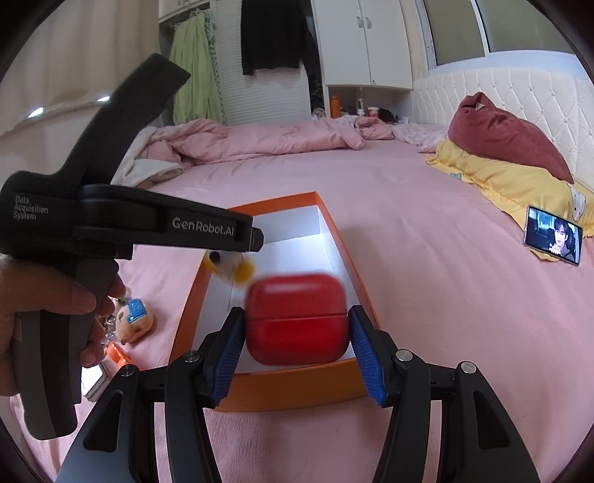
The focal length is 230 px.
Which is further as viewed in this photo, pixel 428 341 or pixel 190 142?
pixel 190 142

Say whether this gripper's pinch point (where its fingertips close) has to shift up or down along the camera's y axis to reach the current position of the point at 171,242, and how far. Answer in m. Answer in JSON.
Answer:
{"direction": "up", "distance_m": 0.040}

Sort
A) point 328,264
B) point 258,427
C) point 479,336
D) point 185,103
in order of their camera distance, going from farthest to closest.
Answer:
point 185,103
point 328,264
point 479,336
point 258,427

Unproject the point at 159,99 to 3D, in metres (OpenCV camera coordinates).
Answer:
(-0.064, -0.072, 0.075)

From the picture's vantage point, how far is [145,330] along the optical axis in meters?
0.197

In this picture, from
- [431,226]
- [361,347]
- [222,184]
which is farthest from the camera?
[222,184]

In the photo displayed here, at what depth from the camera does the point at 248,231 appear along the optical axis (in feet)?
0.373

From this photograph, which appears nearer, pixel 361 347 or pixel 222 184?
pixel 361 347

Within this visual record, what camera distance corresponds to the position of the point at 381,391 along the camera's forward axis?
0.199 ft

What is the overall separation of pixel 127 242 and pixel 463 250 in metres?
0.355

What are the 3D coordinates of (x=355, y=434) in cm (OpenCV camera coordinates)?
(4.0, 12.3, 11.5)

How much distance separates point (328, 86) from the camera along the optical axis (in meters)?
1.276

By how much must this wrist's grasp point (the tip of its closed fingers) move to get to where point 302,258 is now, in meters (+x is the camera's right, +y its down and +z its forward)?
(0.008, -0.028, 0.164)

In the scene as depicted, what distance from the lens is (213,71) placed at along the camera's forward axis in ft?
3.811

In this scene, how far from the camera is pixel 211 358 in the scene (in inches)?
2.81

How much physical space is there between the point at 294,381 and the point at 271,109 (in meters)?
1.691

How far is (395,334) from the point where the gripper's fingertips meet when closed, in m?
0.107

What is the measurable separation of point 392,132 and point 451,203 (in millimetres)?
1007

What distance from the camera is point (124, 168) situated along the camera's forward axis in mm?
739

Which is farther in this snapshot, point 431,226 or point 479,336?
point 431,226

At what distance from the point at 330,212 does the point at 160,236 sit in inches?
13.75

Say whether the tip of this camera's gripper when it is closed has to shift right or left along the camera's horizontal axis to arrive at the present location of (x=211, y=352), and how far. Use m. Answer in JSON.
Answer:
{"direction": "left", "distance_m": 0.032}

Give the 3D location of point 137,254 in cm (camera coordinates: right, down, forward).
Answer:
(-29.6, 0.4, 35.7)

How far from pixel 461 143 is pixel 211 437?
794 mm

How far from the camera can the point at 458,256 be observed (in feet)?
0.826

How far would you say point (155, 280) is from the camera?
0.938 ft

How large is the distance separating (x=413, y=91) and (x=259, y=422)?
1.902 m
